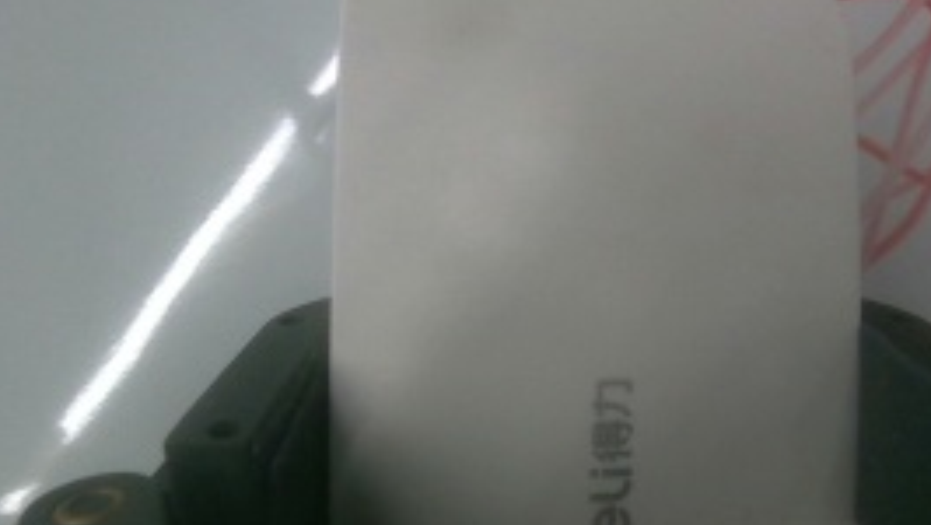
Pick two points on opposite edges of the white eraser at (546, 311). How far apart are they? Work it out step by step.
True size: about 6.0 cm
Edge pixels: (334, 311), (855, 311)
Size in the image = 855 - 334 = 521 px
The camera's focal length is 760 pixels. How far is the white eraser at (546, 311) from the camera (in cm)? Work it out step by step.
Distance from the camera = focal length * true size / size in the image = 760 * 6.0 / 521 = 8.8 cm
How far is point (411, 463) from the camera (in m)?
0.08
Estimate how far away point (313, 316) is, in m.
0.09
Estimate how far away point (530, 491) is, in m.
0.08
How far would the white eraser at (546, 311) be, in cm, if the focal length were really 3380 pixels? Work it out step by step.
Distance from the camera = focal length * true size / size in the image = 3380 * 6.0 / 521 = 38.9 cm
